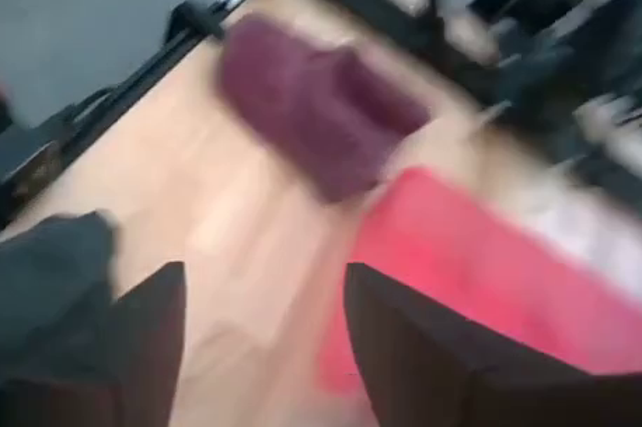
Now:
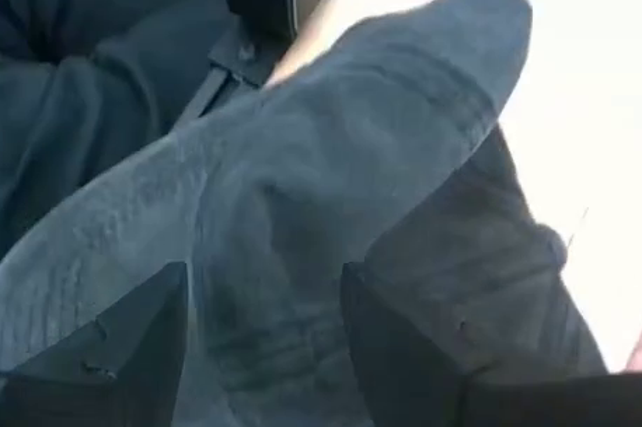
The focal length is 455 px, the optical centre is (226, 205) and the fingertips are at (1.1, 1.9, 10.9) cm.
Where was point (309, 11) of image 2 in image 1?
[22, 205]
